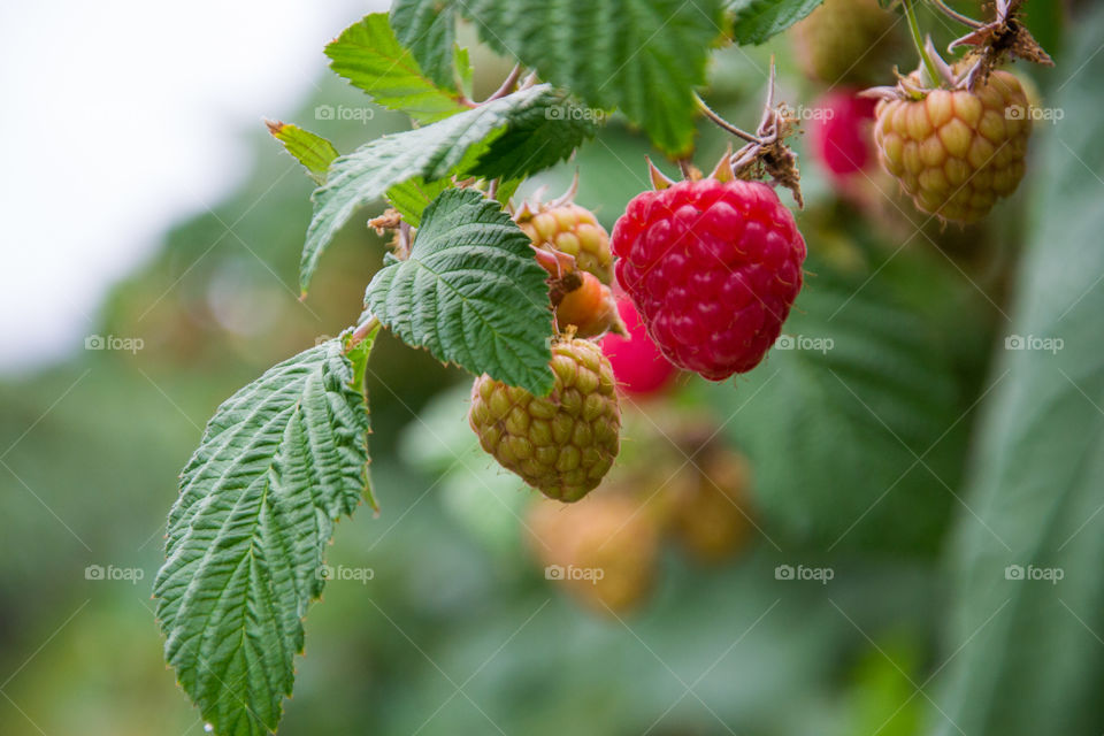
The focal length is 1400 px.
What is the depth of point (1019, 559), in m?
0.197
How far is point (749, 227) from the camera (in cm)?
14.6
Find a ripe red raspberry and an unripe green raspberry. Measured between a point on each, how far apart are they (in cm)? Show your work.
Ripe red raspberry: pixel (710, 270), depth: about 15.0 cm
Unripe green raspberry: pixel (553, 423), depth: about 15.0 cm
Gap across the image: about 2.3 cm
Depth gap = 15.0 - 15.0 = 0.0 cm
Distance = sqrt(gap across the image^2 + depth gap^2) = sqrt(2.3^2 + 0.0^2) = 2.3 cm
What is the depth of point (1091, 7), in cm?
21.7
